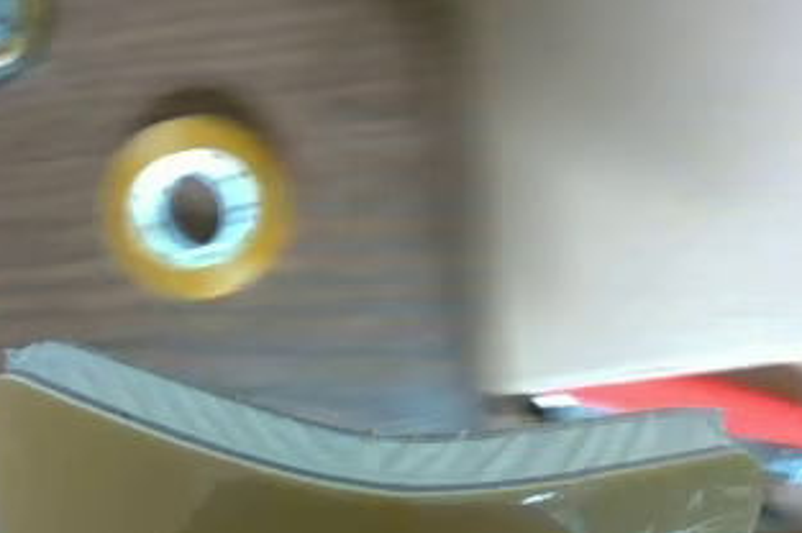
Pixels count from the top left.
* **the yellow tape roll seen at (198, 149) depth (from camera) (meters):** 0.252
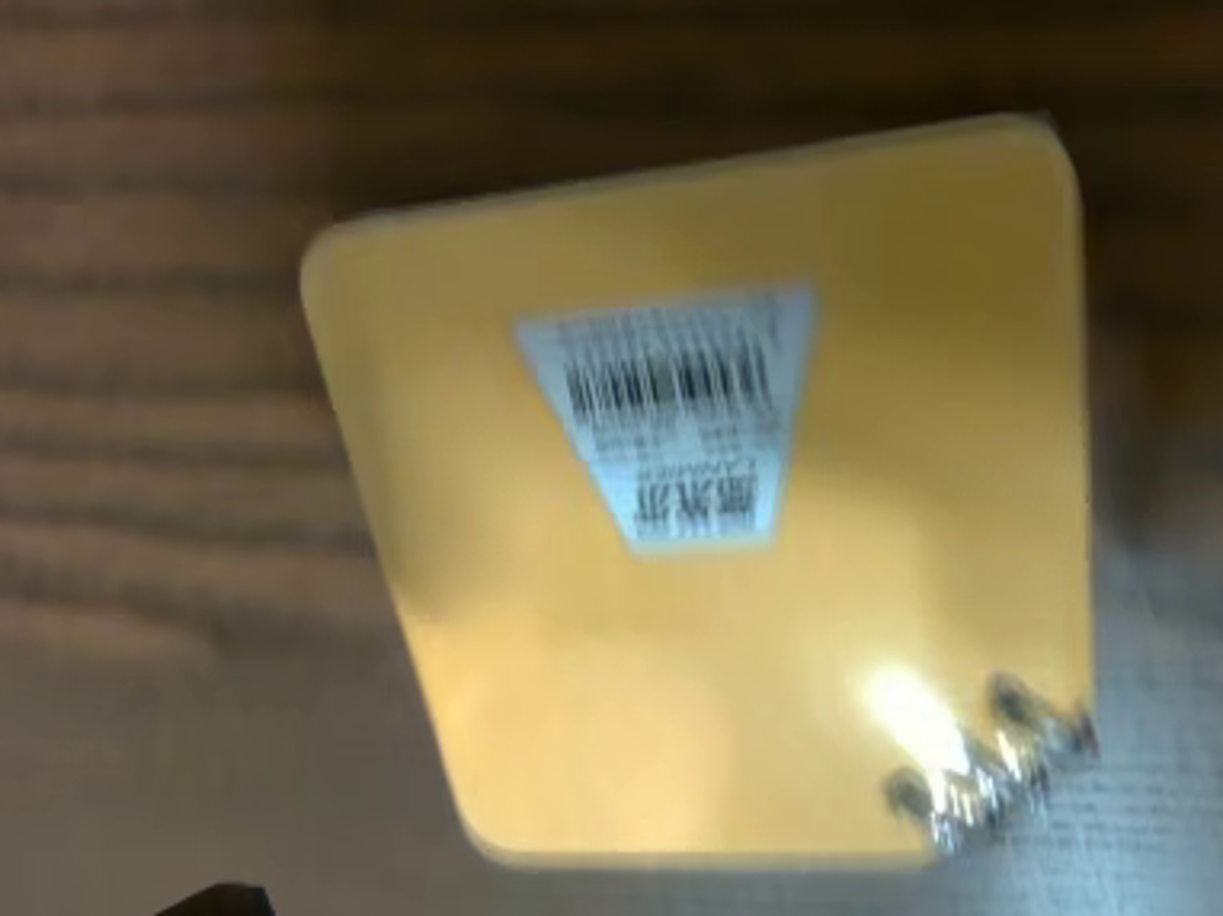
* **the yellow spiral notebook seen at (702, 379) depth (from camera) (meters):** 0.106
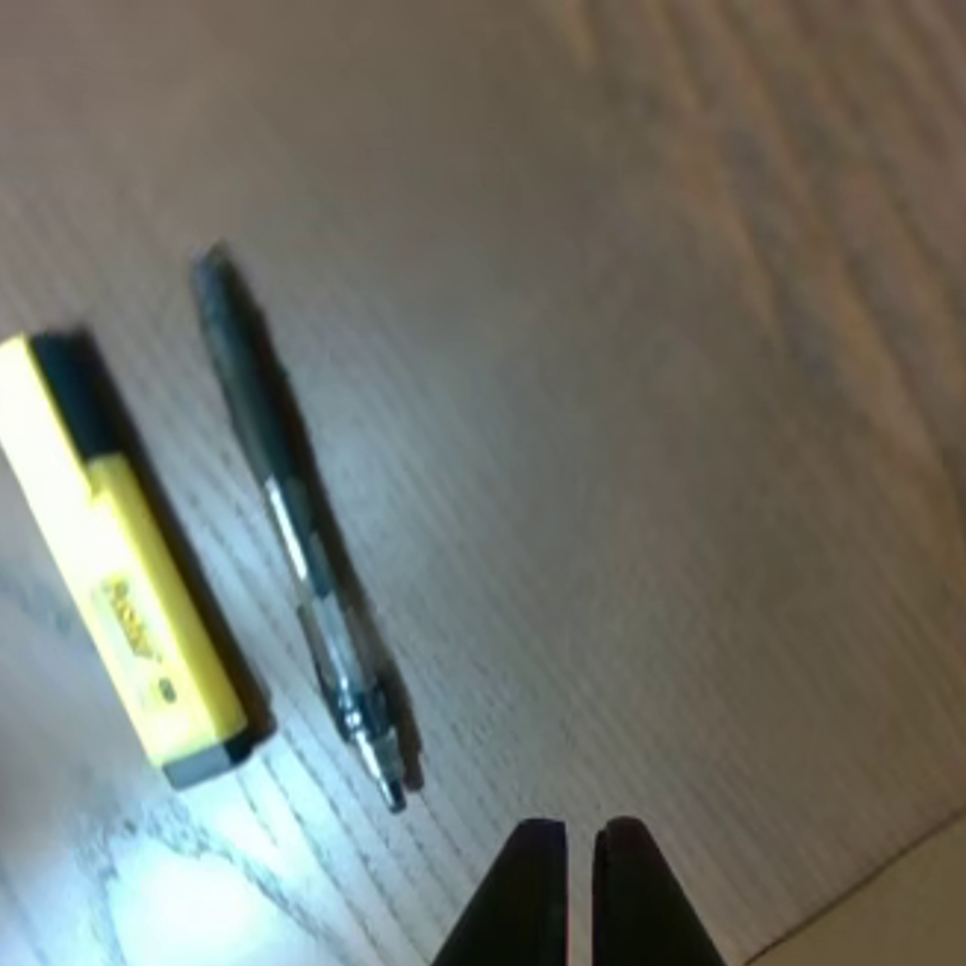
* **the yellow highlighter seen at (39, 381) depth (from camera) (meters):** 0.224
